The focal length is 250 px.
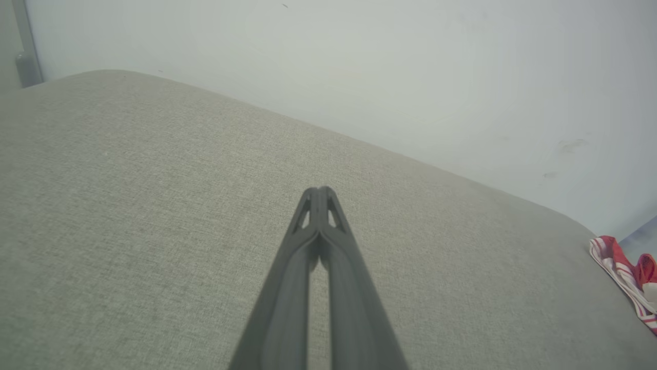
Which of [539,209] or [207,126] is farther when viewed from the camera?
[539,209]

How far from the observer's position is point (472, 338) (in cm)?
22.1

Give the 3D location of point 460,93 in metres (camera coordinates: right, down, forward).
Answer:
(0.330, -0.206, 0.623)

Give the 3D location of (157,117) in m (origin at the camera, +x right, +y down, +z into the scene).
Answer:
(-0.225, -0.078, 0.326)

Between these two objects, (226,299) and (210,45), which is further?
(210,45)

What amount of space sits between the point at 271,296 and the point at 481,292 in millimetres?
286

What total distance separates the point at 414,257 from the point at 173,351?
0.23 metres

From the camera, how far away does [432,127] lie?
676 millimetres

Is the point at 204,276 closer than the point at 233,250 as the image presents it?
Yes

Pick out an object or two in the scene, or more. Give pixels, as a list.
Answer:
- garment [628,277]

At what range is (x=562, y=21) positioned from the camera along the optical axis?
52.2 cm

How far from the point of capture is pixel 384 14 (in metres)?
0.54

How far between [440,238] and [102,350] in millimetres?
323

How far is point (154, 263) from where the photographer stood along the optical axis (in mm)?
184

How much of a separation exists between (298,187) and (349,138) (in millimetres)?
212

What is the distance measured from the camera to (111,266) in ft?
0.56

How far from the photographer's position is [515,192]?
777 mm

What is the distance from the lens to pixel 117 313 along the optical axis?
15.5 centimetres
